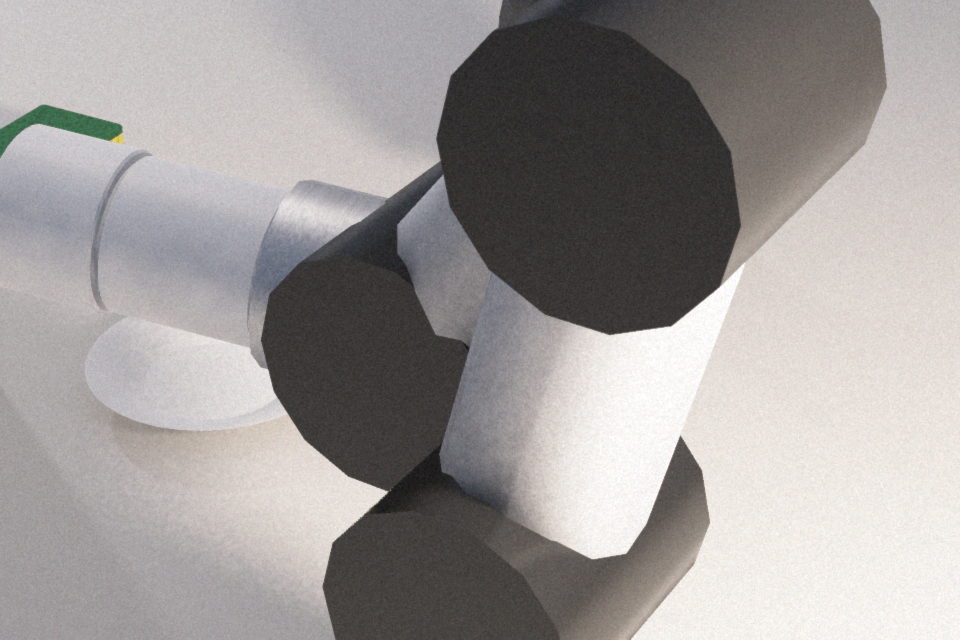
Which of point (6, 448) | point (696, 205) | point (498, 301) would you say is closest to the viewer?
point (696, 205)

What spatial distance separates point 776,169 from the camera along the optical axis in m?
0.629

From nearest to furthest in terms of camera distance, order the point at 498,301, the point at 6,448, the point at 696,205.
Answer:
the point at 696,205 < the point at 498,301 < the point at 6,448

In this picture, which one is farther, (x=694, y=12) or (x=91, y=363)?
(x=91, y=363)

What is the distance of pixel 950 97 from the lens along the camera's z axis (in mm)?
1507

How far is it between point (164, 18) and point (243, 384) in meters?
0.533

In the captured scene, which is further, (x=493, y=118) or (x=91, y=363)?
(x=91, y=363)

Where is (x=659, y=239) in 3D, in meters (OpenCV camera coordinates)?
(0.053, -0.024, 0.629)

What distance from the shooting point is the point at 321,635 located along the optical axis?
0.995 metres

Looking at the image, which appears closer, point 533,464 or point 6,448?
point 533,464

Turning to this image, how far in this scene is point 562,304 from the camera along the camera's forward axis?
660 mm

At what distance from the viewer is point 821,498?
3.579ft

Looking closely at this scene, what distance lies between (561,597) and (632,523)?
0.040 m

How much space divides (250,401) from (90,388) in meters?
0.086

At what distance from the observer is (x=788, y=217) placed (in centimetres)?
66.1

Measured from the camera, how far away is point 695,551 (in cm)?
82.0

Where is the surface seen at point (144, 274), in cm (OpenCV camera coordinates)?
(-13.4, -1.8, 84.9)

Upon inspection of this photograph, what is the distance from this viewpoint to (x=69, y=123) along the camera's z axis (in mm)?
1383

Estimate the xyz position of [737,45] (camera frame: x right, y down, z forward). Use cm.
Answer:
(7.6, -8.1, 62.2)

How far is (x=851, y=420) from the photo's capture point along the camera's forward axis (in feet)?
3.783

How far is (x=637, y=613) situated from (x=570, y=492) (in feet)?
0.255

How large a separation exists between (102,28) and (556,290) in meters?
1.017

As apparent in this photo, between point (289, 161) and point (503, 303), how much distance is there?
28.73 inches
